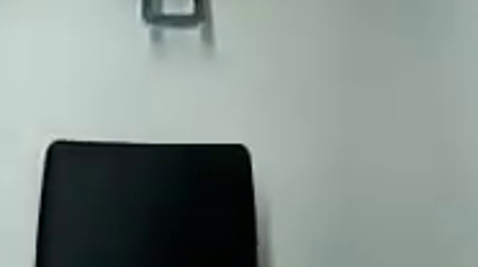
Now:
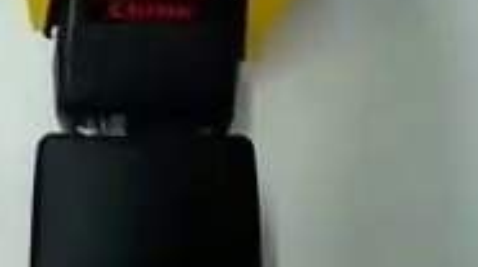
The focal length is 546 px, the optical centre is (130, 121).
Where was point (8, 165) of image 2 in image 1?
[19, 171]
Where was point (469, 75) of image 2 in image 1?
[473, 103]
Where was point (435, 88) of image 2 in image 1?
[440, 114]
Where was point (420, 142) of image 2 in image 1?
[424, 164]
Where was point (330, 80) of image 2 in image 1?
[337, 103]
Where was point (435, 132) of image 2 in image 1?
[440, 155]
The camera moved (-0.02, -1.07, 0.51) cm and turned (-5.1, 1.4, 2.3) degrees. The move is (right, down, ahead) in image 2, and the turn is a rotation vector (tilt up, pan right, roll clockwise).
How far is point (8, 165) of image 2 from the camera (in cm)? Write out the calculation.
Match in image 1: (19, 171)
Lens distortion: small
Corrected for the turn = (19, 171) rotated by (5.1, -1.4, -2.3) degrees = (7, 127)
Disparity in y = 127 − 165 = -38 px
Pixels from centre = 127 − 121 = 6 px
Depth = (focal length × move down − pixels from centre × move ahead) ÷ disparity = (546 × (-1.07) − 6 × 0.51) ÷ (-38) = (-584.22 − 3.06) ÷ (-38) = -587.28 ÷ (-38) = 15.5 cm
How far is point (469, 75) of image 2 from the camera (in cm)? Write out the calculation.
Match in image 1: (473, 103)
Lens distortion: too large to triangulate
Estimated depth ≈ 17.0 cm
